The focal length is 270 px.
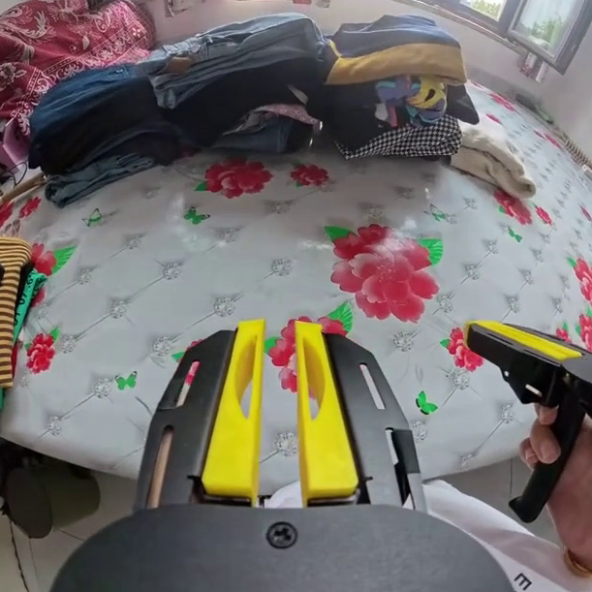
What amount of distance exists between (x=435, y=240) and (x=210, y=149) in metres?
0.81

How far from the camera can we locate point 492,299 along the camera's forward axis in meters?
0.66

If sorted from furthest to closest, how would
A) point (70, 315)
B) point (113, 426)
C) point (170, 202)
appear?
point (170, 202) > point (70, 315) > point (113, 426)

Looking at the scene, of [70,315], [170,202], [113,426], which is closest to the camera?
[113,426]

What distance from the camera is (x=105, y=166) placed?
77.3cm

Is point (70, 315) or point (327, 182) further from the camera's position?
point (327, 182)

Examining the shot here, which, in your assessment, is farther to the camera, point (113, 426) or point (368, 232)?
point (368, 232)

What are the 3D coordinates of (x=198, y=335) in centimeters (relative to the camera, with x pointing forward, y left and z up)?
(58.2, 22.0, -8.6)

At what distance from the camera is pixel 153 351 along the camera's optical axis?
0.56 meters

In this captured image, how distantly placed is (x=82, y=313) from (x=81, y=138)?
23.45 inches

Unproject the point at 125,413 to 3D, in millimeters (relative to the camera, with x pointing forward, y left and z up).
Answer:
(486, 373, -247)

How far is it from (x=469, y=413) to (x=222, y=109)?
1.03 metres

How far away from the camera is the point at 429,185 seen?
0.87 meters

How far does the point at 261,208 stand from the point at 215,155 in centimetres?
32.5

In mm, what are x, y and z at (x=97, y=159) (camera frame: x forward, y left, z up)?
(754, 696, 505)

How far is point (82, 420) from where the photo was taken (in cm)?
46.4

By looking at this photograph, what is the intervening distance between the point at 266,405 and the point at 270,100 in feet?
2.71

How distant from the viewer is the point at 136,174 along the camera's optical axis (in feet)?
2.71

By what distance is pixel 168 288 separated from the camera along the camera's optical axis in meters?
0.63

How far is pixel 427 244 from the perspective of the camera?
735 millimetres

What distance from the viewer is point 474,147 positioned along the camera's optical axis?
88.7 cm

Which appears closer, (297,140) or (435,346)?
(435,346)

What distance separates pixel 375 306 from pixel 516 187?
0.93m
